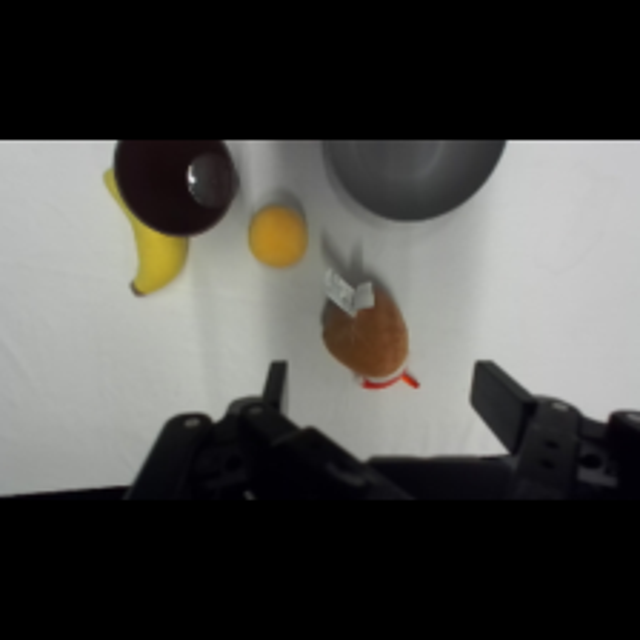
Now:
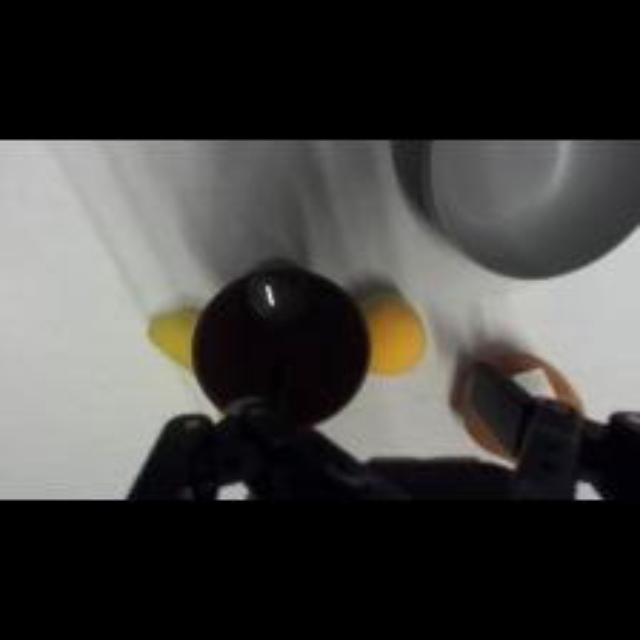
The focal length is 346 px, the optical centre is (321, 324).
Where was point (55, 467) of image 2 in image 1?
out of view
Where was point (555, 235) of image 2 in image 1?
[416, 200]
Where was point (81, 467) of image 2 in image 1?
[21, 274]
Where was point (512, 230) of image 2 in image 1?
[391, 190]
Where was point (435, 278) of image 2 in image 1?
[332, 212]
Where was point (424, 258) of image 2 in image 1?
[327, 193]
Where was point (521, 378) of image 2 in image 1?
[358, 288]
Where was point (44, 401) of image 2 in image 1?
[10, 207]
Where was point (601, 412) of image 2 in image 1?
[438, 368]
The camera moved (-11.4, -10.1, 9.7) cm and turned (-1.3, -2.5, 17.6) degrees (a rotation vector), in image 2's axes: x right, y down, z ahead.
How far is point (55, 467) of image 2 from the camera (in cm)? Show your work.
Match in image 1: out of view, so can't triangulate
Depth by eye ≈ 33.7 cm
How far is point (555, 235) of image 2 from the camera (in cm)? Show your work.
Match in image 1: (416, 200)
Lens distortion: small
With the camera's turn undone = (416, 200) rotated by (1.3, 2.5, -17.6) degrees = (389, 164)
Parallax in x = 389 - 555 = -166 px
Pixels from centre = 389 - 321 = 68 px
Depth = (focal length * move right - pixels from centre * move ahead) / parallax = (346 * (-11.4) - 68 * 9.7) / (-166) = (-3944.4 - 659.6) / (-166) = -4604 / (-166) = 27.7 cm
